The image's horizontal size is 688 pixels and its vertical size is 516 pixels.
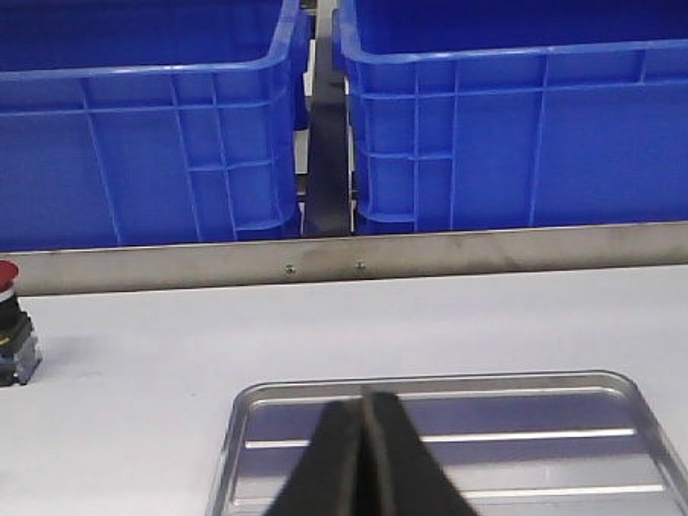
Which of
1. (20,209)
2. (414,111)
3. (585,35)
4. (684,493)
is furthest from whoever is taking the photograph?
(585,35)

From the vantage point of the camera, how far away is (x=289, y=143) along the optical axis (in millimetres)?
600

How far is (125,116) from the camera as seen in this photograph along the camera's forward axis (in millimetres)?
549

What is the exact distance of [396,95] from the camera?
0.543 metres

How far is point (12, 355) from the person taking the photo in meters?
0.482

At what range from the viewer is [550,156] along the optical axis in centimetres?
57.1

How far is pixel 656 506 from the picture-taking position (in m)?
0.365

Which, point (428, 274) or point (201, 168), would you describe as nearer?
point (201, 168)

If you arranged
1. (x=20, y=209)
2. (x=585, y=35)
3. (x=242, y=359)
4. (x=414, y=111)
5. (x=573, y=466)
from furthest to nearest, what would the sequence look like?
(x=585, y=35) > (x=20, y=209) > (x=414, y=111) > (x=242, y=359) > (x=573, y=466)

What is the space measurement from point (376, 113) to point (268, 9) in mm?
316

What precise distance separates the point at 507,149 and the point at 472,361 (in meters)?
0.174

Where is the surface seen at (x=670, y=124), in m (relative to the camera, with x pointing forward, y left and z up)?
(0.555, -0.241, 0.099)

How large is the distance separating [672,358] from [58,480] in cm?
37.4

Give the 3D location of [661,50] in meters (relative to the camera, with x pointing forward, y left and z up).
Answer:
(0.522, -0.220, 0.144)

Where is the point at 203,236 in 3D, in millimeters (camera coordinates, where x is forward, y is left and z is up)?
(607, 114, 17)

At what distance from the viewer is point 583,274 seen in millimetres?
590

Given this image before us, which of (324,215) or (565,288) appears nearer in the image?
(565,288)

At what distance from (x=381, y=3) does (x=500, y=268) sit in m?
0.351

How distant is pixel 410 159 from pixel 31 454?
0.327 meters

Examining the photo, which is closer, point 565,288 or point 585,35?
point 565,288

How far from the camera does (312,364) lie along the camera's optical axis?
0.497 m

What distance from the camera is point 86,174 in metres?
0.576

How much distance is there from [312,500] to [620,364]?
1.422 feet
